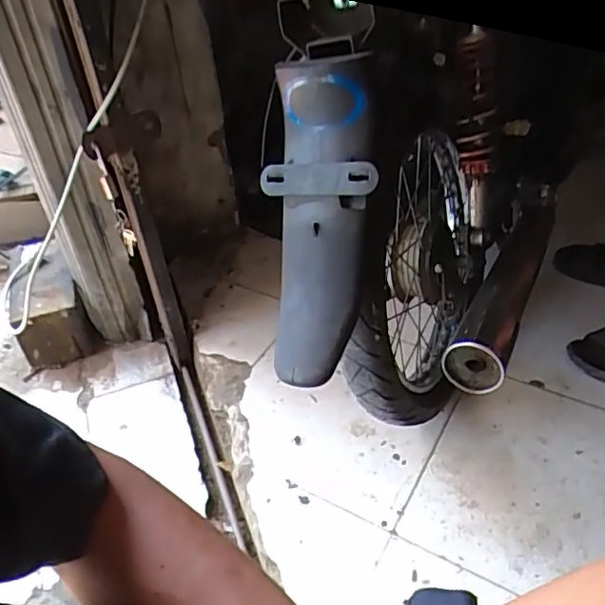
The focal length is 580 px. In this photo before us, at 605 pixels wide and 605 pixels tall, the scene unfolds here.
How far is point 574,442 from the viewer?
0.98 meters

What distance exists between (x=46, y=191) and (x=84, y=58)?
29.9 cm

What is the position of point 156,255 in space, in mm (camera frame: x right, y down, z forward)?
(-280, -90, 1119)

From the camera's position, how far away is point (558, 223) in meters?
1.32

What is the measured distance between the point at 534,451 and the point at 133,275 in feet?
2.68

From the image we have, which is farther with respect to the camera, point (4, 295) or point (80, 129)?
point (4, 295)

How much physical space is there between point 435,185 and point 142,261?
1.858 ft

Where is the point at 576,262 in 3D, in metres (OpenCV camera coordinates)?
(0.592, -0.087, 1.261)

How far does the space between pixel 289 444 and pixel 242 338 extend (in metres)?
0.28

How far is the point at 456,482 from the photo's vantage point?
0.95m

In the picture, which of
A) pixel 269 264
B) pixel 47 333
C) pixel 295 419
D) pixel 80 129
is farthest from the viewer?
pixel 269 264

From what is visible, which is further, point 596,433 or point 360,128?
point 596,433

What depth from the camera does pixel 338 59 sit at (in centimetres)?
62.9

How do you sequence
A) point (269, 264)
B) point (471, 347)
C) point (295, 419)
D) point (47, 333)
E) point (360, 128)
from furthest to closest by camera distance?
point (269, 264), point (47, 333), point (295, 419), point (471, 347), point (360, 128)

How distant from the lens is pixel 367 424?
104.3cm

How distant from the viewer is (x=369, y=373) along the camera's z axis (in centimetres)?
79.3

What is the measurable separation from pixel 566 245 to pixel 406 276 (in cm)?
56.6

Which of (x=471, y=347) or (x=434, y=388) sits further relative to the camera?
(x=434, y=388)

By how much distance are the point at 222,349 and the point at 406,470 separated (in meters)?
0.45

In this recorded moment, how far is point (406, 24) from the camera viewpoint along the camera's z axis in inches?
25.81

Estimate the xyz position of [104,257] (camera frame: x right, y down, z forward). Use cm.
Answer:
(-39.2, -8.9, 115.3)

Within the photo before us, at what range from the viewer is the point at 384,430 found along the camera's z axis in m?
1.04

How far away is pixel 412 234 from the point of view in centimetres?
92.2
